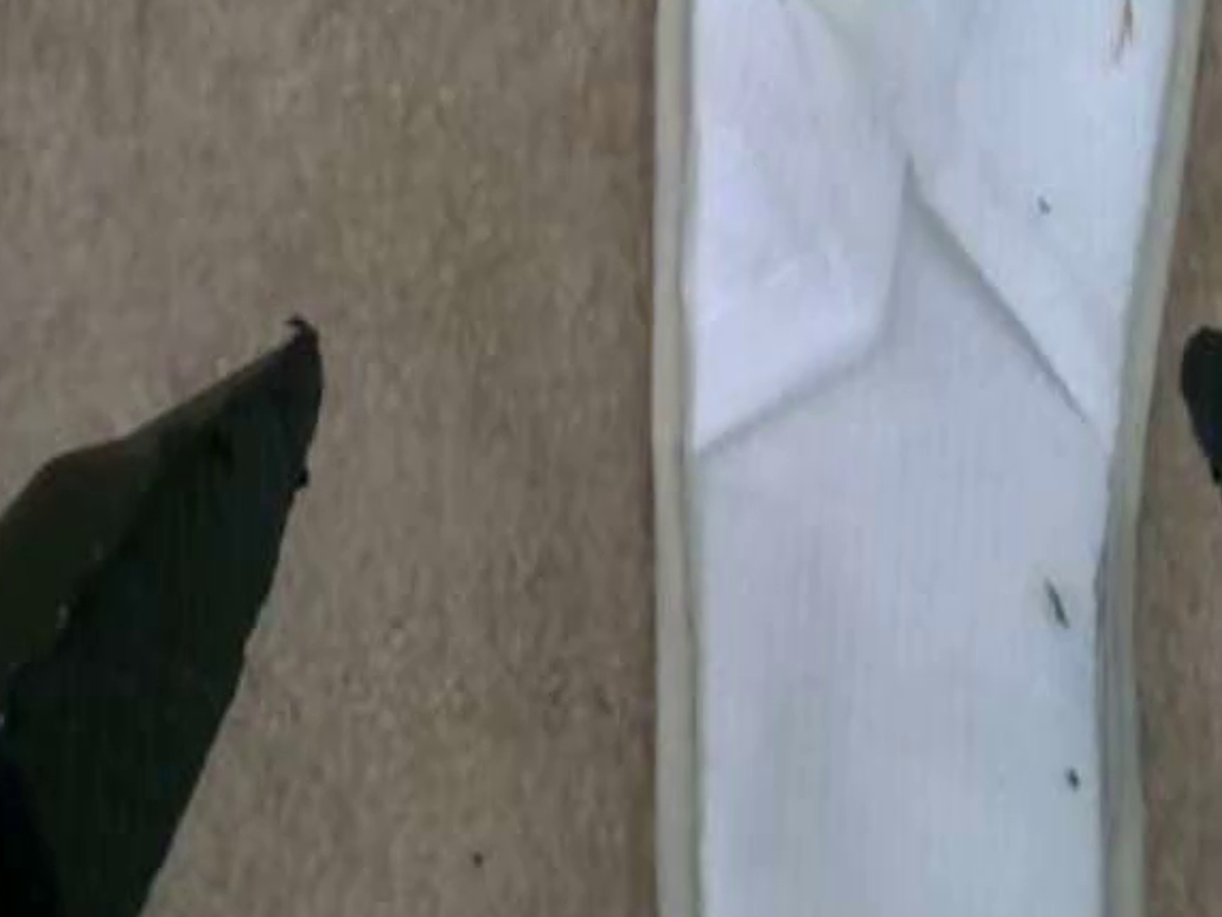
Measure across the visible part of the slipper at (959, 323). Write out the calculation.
True span ≈ 9.7 cm
Edges: (652, 313), (1158, 331)
Span in pixels = √((1158 − 652)² + (331 − 313)²) = 506 px
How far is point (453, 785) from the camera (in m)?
0.184
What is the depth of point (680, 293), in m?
0.187
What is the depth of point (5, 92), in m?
0.199
